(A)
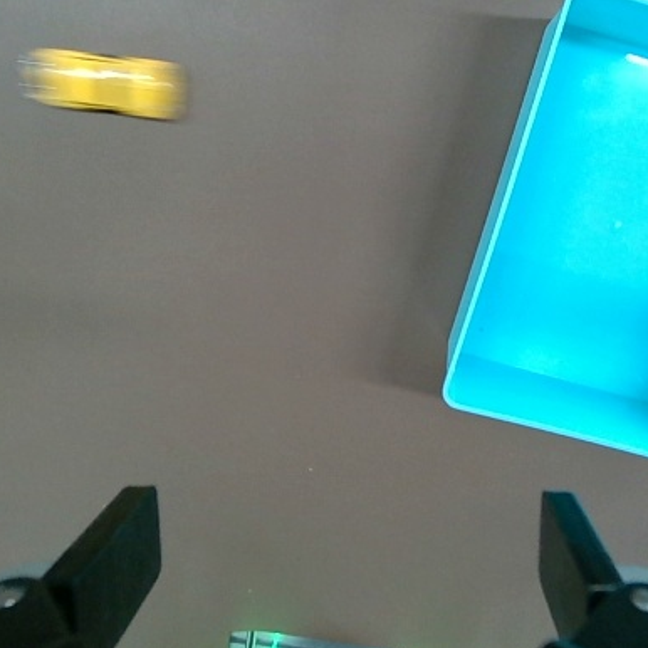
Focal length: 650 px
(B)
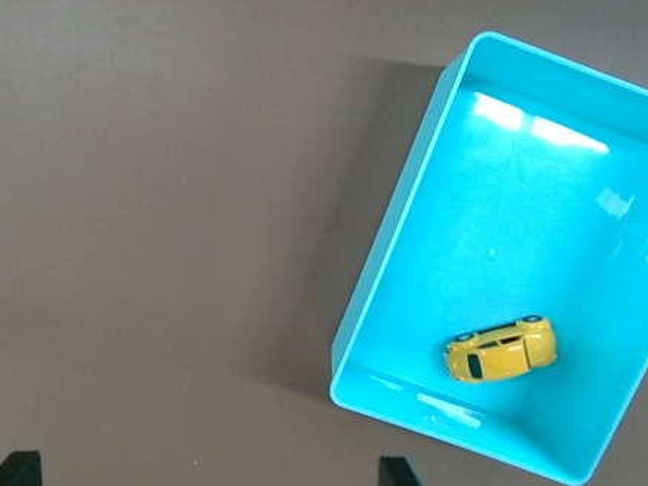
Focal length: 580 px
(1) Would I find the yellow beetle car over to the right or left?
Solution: right
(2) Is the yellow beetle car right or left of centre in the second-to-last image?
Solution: left
